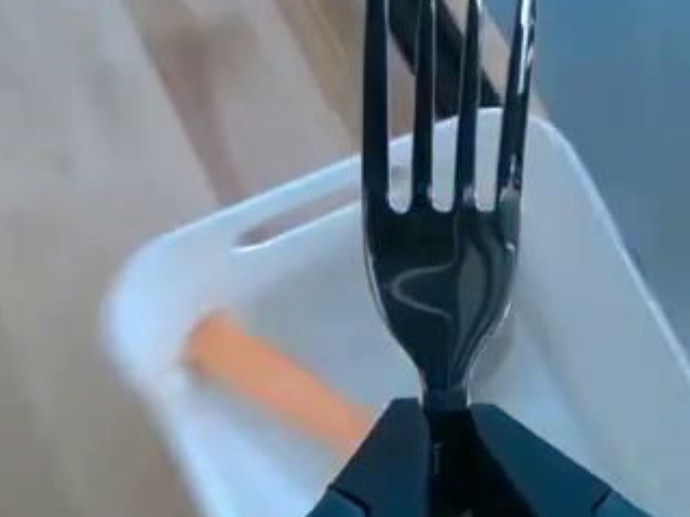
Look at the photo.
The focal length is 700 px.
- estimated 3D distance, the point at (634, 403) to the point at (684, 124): 1091mm
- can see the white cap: no
